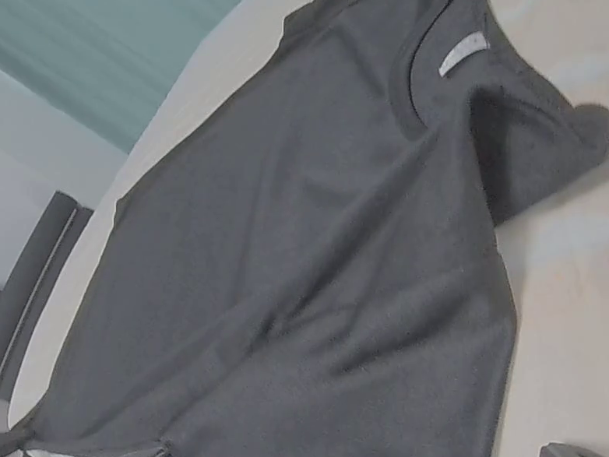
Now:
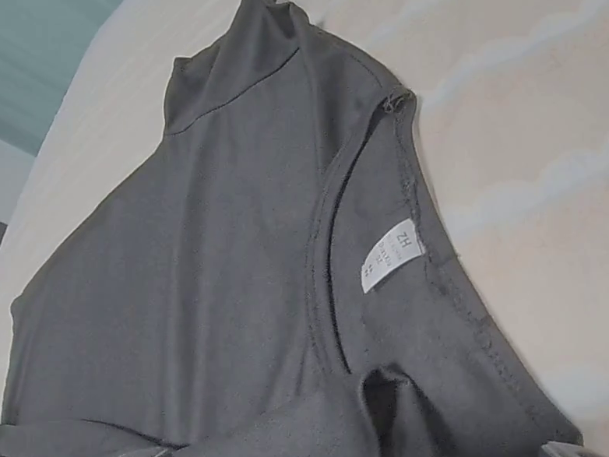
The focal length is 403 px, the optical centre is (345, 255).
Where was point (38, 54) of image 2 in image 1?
[146, 59]
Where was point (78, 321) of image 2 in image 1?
[162, 244]
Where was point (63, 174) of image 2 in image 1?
[164, 143]
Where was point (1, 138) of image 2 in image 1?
[104, 137]
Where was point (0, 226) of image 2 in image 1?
[89, 212]
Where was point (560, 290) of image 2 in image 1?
out of view
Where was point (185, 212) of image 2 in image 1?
[282, 130]
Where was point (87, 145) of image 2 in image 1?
[190, 116]
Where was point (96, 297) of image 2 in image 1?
[184, 220]
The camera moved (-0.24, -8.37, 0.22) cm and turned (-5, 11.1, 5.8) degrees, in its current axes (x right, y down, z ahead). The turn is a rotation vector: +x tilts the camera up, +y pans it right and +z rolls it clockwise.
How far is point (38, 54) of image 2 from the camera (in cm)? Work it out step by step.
Same point in image 1: (146, 59)
Lens distortion: too large to triangulate
Depth ≈ 154.3 cm
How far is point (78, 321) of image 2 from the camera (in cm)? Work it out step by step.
Same point in image 1: (162, 244)
Lens distortion: too large to triangulate
Depth ≈ 34.1 cm
